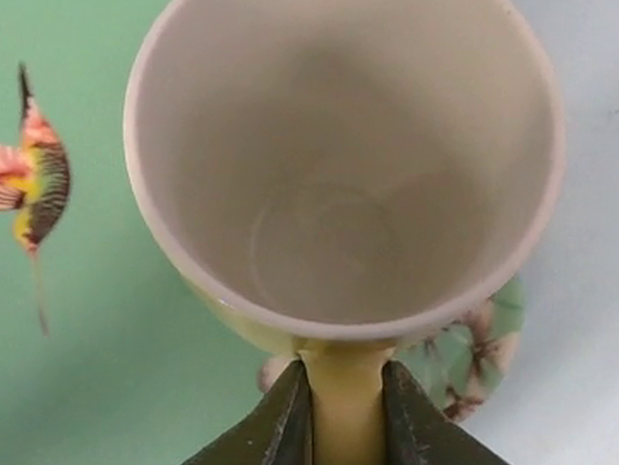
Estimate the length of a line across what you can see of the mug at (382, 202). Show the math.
Actual size ≈ 7.4 cm
Endpoints: (201, 298), (562, 107)
Apparent size = √((562 - 201)² + (298 - 107)²) = 408 px
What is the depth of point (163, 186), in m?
0.128
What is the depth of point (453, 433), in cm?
10.1
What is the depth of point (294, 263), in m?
0.179
